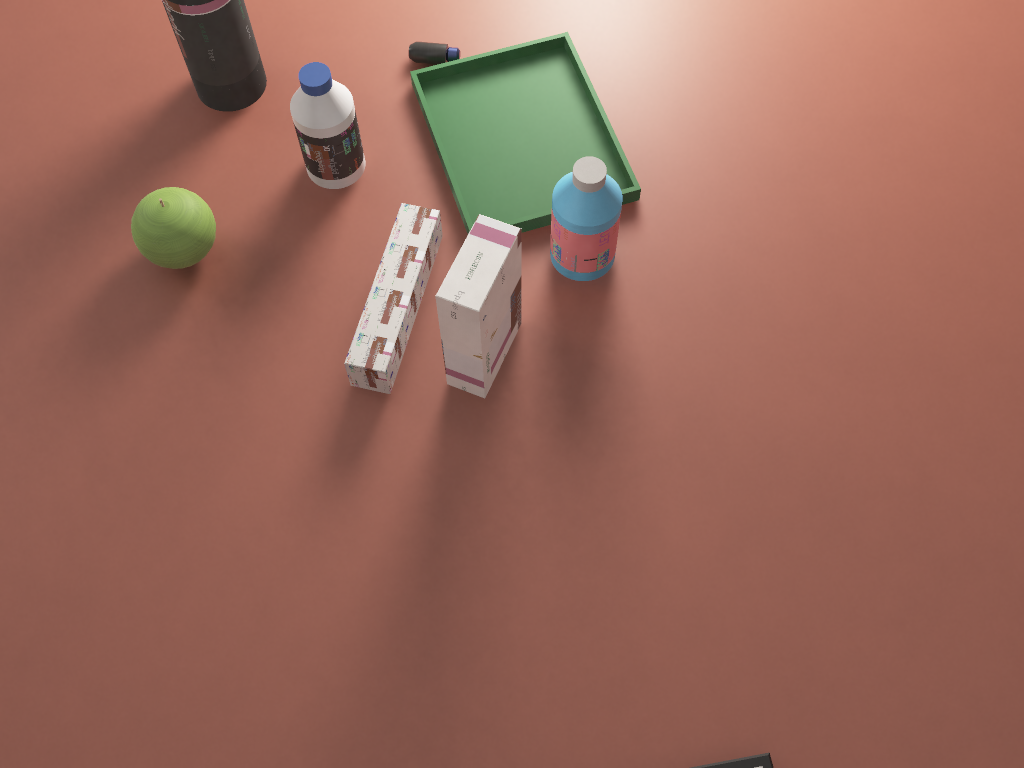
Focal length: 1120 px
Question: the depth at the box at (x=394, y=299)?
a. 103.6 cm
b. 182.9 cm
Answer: a. 103.6 cm

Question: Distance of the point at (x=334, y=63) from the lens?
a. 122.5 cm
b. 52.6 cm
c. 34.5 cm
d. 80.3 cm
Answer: a. 122.5 cm

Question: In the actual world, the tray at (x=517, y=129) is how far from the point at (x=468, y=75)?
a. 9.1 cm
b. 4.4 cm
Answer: a. 9.1 cm

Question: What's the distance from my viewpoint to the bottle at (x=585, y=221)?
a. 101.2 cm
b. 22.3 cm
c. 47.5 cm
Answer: a. 101.2 cm

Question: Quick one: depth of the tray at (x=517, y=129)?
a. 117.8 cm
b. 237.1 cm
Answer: a. 117.8 cm

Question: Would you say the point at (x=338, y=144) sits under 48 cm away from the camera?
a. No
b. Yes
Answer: a. No

